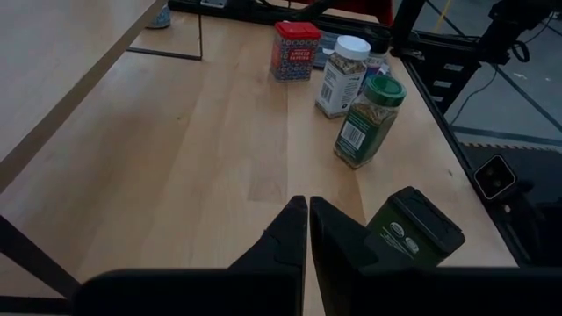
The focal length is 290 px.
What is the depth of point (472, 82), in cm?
242.0
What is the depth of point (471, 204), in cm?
34.7
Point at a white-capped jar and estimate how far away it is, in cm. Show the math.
Position in the image: (344, 68)
Endpoints: (327, 116), (357, 37)
Size in pixels = sqrt((357 - 327)**2 + (116 - 37)**2) = 85 px
Actual size ~ 11.2 cm
Distance = focal length * actual size / size in pixels = 290 * 11.2 / 85 = 38.2 cm
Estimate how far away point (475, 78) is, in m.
2.497
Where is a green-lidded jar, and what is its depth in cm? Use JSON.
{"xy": [375, 105], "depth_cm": 29.8}
